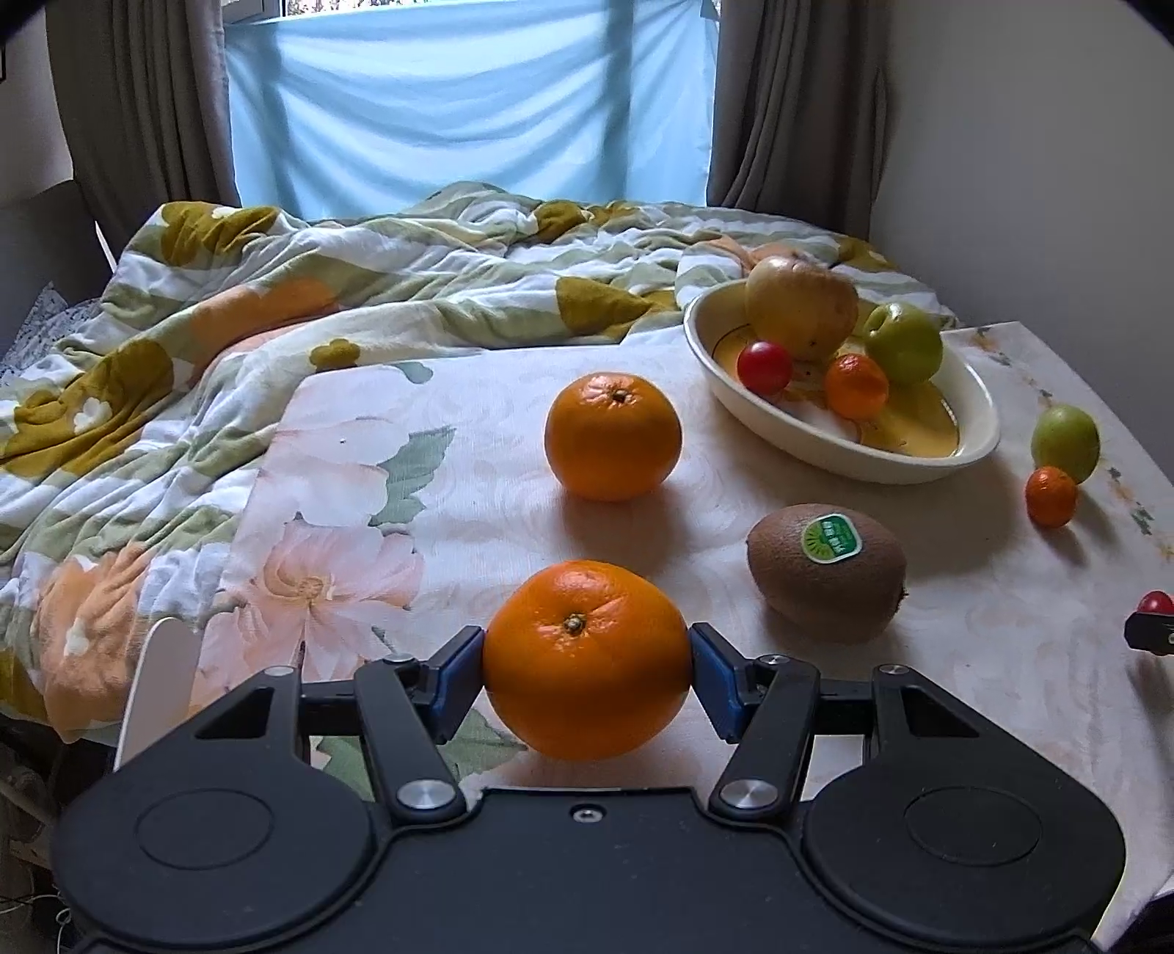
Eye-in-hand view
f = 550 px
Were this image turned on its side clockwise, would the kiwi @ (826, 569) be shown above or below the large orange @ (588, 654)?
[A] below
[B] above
A
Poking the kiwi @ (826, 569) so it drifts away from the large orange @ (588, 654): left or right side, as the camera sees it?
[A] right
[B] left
B
